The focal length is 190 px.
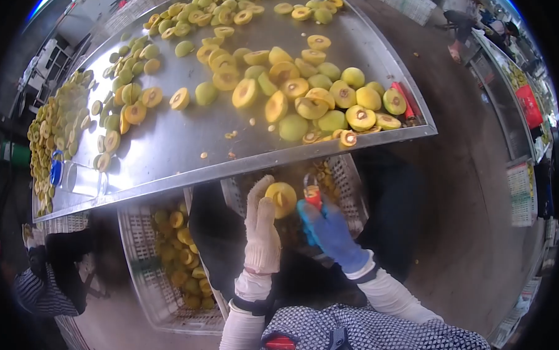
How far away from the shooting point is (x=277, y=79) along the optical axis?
393 millimetres

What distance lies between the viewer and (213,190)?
48.0cm

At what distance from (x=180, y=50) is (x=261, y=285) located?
701 mm

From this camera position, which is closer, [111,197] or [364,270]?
[364,270]

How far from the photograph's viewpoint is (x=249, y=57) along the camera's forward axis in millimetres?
402

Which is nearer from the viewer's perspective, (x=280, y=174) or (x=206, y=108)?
(x=206, y=108)

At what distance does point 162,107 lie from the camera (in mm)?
441

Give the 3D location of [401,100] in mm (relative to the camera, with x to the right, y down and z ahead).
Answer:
(293, -178, 363)

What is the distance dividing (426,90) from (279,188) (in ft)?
4.238

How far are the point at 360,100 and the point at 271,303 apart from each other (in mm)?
464

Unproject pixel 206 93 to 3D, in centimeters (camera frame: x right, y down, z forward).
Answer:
(-17.8, -19.9, 41.0)

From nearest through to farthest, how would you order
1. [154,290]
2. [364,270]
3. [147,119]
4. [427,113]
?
[364,270], [427,113], [147,119], [154,290]

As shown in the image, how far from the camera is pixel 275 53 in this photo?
0.387 metres

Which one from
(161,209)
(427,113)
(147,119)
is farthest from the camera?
(161,209)

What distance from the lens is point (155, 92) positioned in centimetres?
42.1

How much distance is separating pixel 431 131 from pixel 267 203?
1.296 ft

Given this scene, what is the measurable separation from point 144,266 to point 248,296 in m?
0.563

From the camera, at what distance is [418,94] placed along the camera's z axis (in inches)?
13.66

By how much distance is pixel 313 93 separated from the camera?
0.345 meters

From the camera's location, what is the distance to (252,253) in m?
0.299

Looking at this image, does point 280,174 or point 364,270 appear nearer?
point 364,270

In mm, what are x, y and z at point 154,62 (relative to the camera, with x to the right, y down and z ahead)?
(-428, -387, 464)

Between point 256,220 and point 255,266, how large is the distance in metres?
0.081
